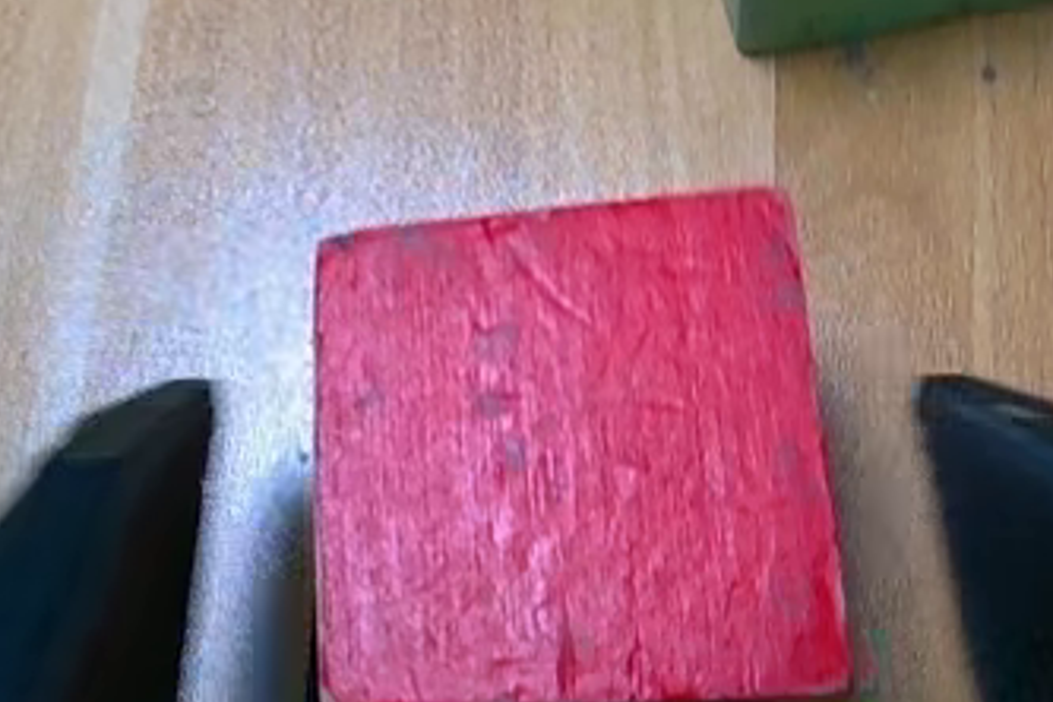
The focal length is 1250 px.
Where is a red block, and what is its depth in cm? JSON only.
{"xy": [573, 447], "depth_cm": 10.0}
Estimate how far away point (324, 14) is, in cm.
15.9
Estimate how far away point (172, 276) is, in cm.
15.2
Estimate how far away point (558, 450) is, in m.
0.100
